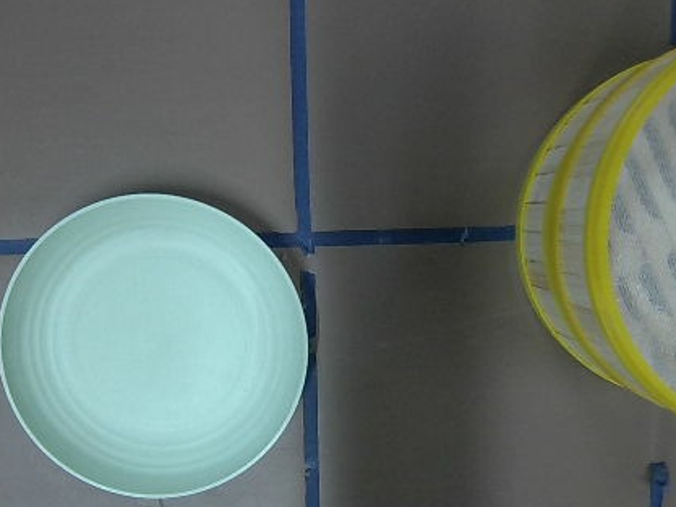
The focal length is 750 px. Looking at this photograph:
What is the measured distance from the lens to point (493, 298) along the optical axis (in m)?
0.511

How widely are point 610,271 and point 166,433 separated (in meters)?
0.299

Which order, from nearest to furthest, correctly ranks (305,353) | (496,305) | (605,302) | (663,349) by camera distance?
1. (605,302)
2. (663,349)
3. (305,353)
4. (496,305)

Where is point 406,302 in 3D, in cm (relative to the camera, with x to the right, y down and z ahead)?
(4.6, 3.3, 50.8)

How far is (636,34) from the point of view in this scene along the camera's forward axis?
1.658 feet

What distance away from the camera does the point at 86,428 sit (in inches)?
19.30

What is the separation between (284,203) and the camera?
0.498 meters

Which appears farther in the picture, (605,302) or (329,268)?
(329,268)

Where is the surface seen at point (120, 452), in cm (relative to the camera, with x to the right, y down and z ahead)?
(-14.6, 13.4, 49.2)

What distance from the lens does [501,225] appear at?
20.03 inches

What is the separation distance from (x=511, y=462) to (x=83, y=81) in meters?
0.384

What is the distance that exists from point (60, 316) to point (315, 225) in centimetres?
17.9

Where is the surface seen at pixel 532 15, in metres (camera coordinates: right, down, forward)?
(0.124, -0.152, 0.501)

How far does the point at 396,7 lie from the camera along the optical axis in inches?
19.51

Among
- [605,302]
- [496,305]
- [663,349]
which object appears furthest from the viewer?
[496,305]

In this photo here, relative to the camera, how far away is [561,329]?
47.3 centimetres

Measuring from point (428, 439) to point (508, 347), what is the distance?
8.3cm

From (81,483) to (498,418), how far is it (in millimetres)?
291

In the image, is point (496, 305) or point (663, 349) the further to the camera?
point (496, 305)

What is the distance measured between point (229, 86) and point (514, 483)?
0.332m

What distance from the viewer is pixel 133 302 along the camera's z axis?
49.2 centimetres

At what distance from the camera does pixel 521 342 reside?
0.514m

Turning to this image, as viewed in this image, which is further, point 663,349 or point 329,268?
point 329,268
